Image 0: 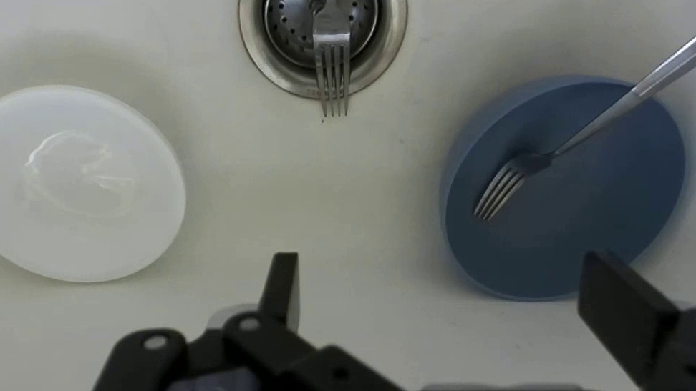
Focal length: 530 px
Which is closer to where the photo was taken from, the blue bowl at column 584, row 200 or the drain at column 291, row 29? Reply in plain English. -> The drain, it seems.
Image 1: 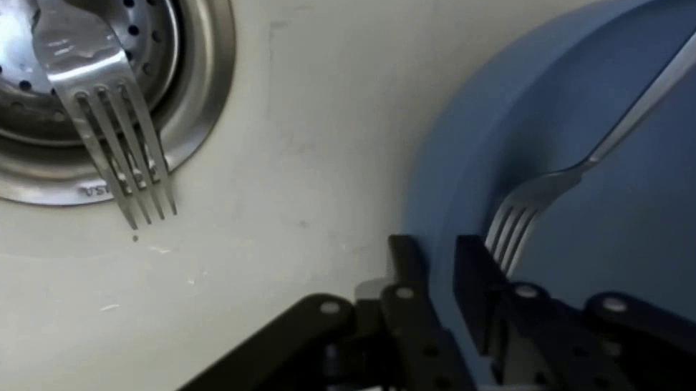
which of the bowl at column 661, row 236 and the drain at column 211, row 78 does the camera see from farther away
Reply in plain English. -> The bowl is further away.
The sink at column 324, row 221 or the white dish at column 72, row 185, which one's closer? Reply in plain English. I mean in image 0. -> The white dish is closer to the camera.
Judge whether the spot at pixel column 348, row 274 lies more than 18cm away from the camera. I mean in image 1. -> Yes
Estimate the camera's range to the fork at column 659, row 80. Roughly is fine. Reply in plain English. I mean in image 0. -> It's 32cm away.
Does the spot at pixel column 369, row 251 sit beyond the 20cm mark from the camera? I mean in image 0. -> Yes
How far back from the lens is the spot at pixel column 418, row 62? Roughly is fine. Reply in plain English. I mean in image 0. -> I'd say 39cm.
